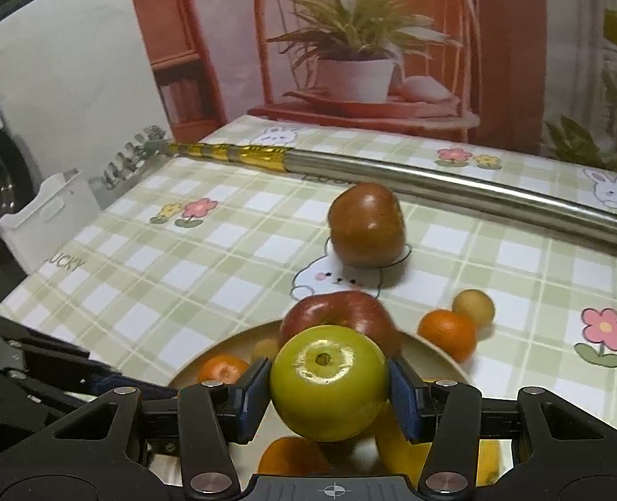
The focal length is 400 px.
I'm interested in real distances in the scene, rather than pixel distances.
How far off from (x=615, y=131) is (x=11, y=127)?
1810mm

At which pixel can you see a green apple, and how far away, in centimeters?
(329,382), 12.1 centimeters

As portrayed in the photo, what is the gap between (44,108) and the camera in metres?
1.193

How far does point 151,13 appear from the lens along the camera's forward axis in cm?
75.0

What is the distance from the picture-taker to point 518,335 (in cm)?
24.0

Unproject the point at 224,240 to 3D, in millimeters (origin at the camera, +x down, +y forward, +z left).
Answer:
(-10, 388, 82)

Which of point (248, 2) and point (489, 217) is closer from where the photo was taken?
point (489, 217)

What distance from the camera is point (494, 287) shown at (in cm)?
27.8

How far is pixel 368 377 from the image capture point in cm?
12.4

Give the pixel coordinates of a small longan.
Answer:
[474, 307]

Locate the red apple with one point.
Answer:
(337,315)

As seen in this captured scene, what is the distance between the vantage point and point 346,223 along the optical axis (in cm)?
29.4

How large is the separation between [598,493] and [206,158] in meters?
0.572

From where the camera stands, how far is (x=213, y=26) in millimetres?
721

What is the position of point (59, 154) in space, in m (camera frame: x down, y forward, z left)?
(-0.377, 1.296, 0.957)

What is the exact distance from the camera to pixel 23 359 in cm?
14.8

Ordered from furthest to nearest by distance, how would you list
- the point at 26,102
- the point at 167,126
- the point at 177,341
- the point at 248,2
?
the point at 26,102, the point at 167,126, the point at 248,2, the point at 177,341

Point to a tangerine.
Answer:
[447,334]

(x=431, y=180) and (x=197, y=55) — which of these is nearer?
(x=431, y=180)

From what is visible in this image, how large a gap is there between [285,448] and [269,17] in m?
0.730

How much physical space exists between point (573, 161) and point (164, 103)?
0.903 metres
